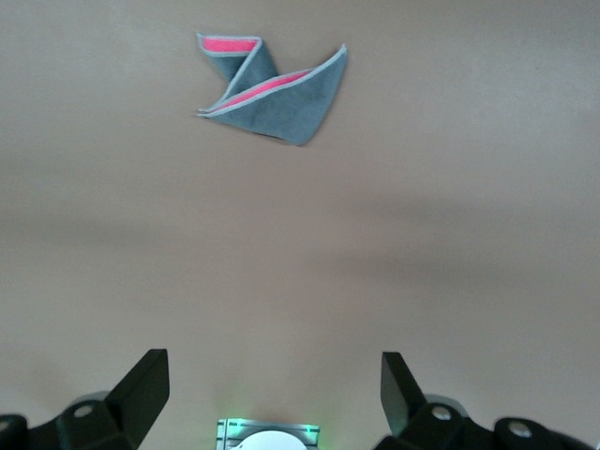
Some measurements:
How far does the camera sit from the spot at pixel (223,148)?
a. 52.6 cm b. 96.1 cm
a
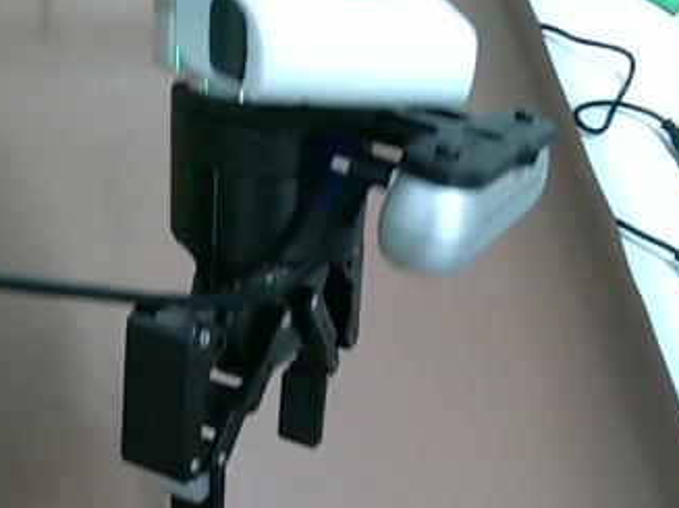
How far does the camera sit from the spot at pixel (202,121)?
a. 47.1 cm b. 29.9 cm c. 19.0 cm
b
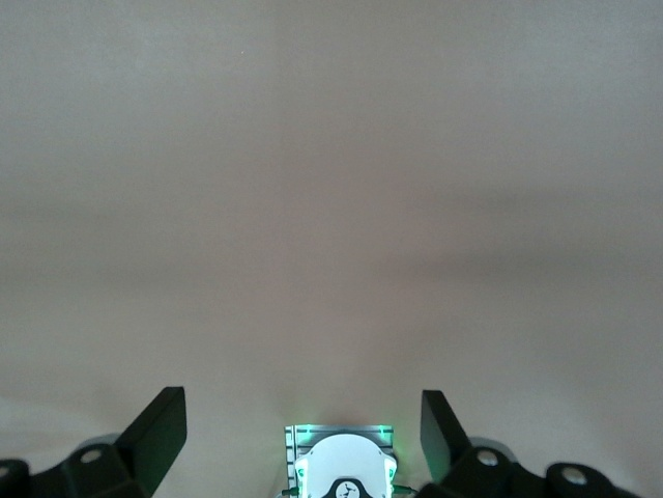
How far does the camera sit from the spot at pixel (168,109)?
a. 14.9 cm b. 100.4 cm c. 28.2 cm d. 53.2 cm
d
